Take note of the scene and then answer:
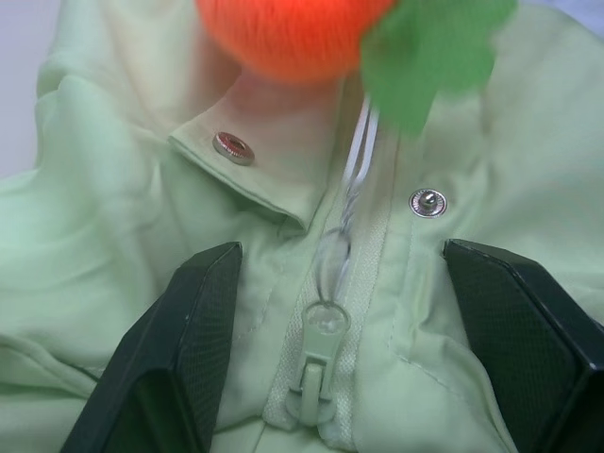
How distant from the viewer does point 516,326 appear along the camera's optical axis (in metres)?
0.072

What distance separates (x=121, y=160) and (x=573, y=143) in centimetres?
12.3

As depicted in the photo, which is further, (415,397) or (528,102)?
(528,102)

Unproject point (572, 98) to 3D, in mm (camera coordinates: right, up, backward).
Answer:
(82, 39, -112)

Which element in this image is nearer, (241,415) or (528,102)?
(241,415)

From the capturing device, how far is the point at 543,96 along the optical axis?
4.48 inches

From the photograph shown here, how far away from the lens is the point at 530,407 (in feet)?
0.222

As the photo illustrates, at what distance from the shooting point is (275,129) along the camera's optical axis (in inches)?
4.22

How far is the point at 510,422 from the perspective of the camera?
0.073m

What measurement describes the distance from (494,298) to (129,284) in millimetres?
80

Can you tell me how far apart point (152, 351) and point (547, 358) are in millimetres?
67

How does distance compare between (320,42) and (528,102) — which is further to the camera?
(528,102)

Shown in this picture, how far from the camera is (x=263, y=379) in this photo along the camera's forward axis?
0.083 m

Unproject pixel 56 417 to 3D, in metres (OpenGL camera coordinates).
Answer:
(-0.048, -0.037, -0.072)

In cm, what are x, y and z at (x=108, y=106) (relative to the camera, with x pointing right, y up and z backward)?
(-5.2, 3.3, -9.9)

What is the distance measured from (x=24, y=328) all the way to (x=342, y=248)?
7.1 cm

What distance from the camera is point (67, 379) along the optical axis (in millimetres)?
73

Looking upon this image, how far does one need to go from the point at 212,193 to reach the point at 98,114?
36 millimetres

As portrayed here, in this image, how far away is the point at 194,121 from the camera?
0.328 feet

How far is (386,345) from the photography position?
85 millimetres

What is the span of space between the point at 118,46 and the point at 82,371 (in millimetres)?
99
